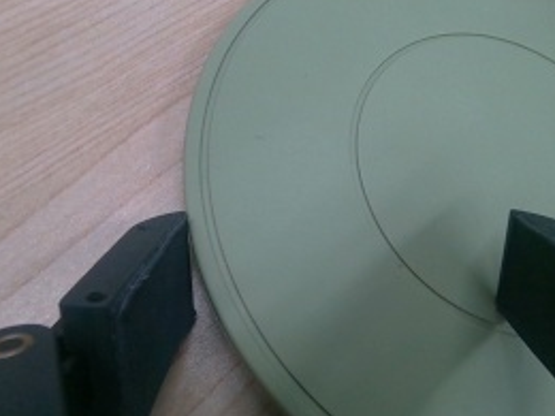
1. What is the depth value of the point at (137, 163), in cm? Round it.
12 cm
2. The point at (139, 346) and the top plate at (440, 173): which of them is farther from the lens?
the top plate at (440, 173)
